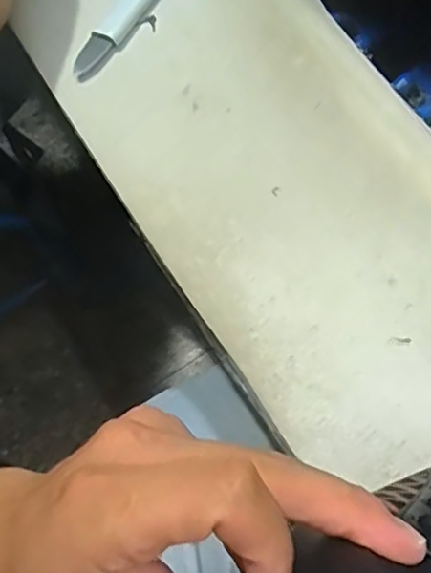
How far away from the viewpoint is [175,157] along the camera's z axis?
0.504 m

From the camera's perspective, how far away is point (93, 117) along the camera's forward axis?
0.516 m

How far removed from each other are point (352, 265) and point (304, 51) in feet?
0.645

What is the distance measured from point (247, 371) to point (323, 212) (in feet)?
0.446

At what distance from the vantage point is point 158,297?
128.7 cm

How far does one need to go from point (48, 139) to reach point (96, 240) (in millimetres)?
320

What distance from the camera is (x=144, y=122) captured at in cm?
51.4

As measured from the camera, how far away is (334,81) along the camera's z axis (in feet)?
1.678

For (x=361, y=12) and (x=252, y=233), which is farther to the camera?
(x=361, y=12)

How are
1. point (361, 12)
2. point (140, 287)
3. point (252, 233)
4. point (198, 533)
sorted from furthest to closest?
point (140, 287) → point (361, 12) → point (252, 233) → point (198, 533)

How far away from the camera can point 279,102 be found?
0.512m

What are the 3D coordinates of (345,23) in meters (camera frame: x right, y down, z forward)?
(0.125, -0.254, 0.594)

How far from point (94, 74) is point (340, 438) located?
14.11 inches

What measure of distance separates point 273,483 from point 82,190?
103.0 cm

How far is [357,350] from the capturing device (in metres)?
0.438

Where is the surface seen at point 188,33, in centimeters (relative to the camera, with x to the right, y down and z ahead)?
(-2.3, -22.2, 54.2)

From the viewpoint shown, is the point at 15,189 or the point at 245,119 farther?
the point at 15,189

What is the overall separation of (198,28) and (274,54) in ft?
0.240

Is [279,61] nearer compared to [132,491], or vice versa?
[132,491]

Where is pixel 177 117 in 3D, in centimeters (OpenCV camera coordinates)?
(-3.2, -14.0, 51.5)

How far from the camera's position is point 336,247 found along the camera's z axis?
0.467m

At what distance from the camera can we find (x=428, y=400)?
420 millimetres

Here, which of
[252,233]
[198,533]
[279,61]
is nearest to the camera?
[198,533]
